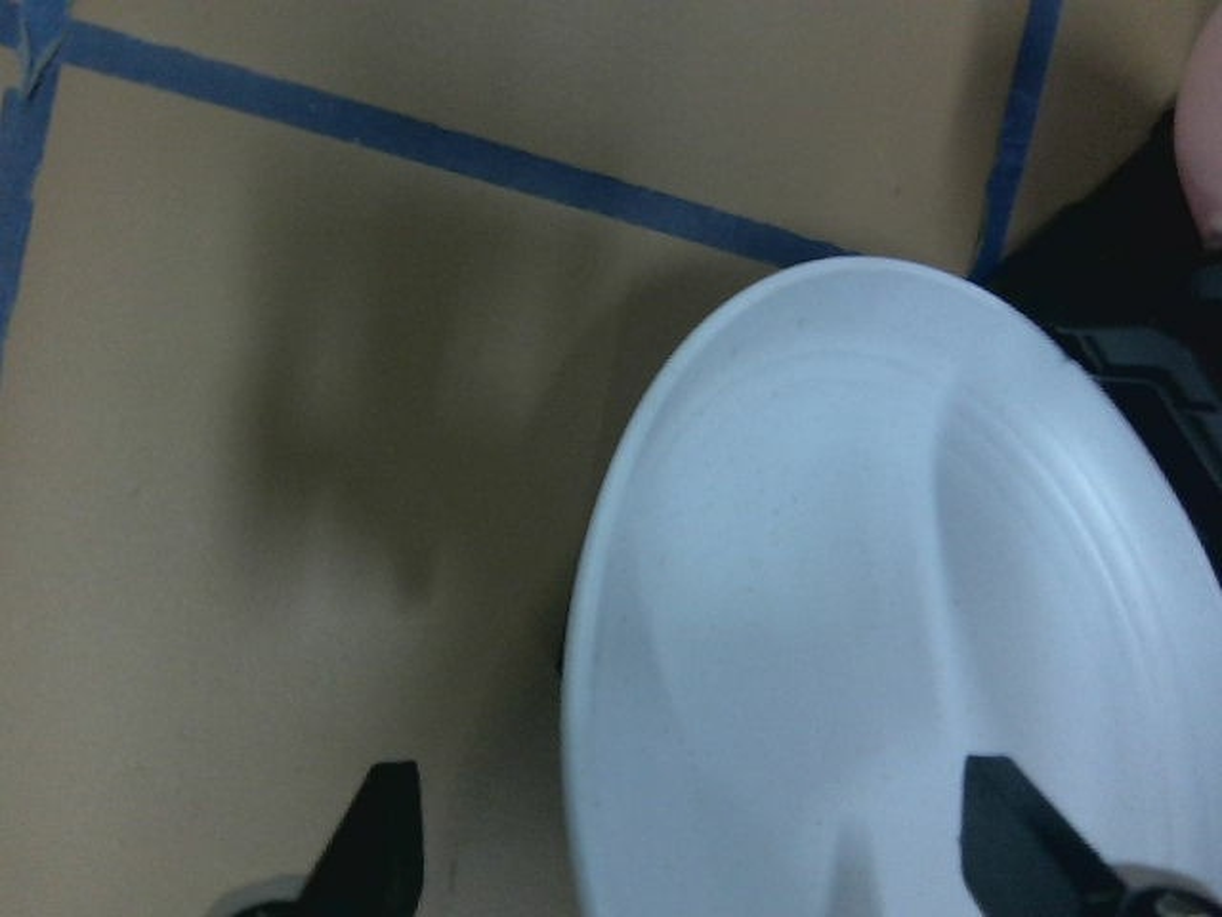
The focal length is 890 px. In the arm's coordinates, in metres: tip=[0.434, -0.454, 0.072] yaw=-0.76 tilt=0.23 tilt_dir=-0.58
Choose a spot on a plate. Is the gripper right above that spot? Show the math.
Plate: pixel (888, 549)
Spot straight below the gripper: (668, 756)
Offset right in the picture ~ 0.064 m
Offset up in the picture ~ 0.032 m
Picture right, in the arm's axes = (cos(yaw), sin(yaw)) = (cos(-0.76), sin(-0.76)) = (0.725, -0.689)
Picture up, in the arm's axes = (-sin(yaw), cos(yaw)) = (0.689, 0.725)
Move = offset right * picture right + offset up * picture up = 0.064 * (0.725, -0.689) + 0.032 * (0.689, 0.725) = (0.068, -0.021) m
Goal = tip + move = (0.434, -0.454) + (0.068, -0.021) = (0.502, -0.475) m
Length of the move = sqrt(0.068**2 + (-0.021)**2) = 0.071 m
Lined up (within 0.02 m)? 0.071 >= 0.02, so no
